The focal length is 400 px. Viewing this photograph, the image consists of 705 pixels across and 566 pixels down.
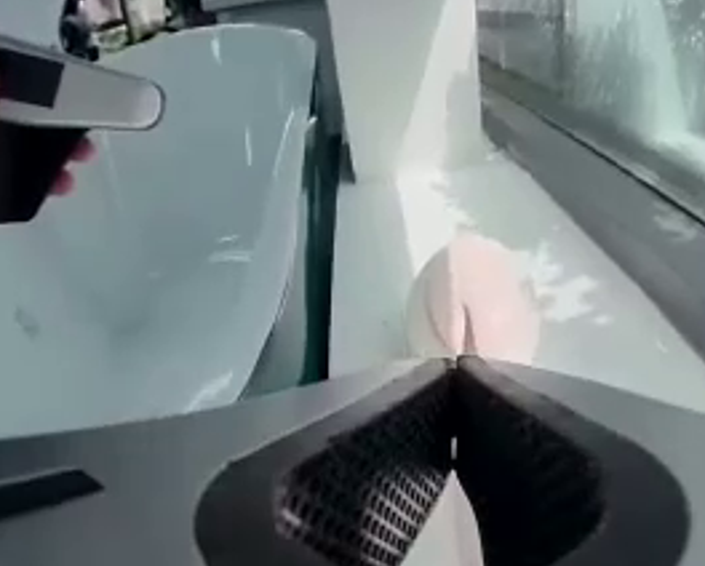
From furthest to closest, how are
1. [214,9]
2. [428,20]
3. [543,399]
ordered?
[214,9] > [428,20] > [543,399]

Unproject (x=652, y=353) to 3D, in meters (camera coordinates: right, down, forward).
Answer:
(0.229, 0.070, 0.275)

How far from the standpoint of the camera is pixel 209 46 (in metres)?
1.044

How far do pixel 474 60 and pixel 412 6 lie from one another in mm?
121

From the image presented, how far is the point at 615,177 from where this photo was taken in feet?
1.295

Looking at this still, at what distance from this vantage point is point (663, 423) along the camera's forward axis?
66 mm

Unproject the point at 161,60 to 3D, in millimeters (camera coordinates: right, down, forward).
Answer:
(-587, -605, 1051)

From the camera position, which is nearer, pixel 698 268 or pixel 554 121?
pixel 698 268

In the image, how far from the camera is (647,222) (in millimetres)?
322

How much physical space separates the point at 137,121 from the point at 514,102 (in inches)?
27.45

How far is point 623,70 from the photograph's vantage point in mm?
546

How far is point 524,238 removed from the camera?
429 mm

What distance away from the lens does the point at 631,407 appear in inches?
2.94

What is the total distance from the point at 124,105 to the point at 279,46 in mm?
954

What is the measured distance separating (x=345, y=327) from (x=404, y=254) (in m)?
0.117

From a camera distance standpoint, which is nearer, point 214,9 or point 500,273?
point 500,273

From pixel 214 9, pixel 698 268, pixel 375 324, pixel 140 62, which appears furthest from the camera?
pixel 214 9

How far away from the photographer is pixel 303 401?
0.096 m

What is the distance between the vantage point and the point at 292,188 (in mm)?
387

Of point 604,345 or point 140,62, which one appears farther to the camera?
point 140,62

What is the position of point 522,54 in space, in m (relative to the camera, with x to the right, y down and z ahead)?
(0.403, -0.545, 0.819)

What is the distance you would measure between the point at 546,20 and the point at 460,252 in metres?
0.714

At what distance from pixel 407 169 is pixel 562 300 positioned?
1.131 feet
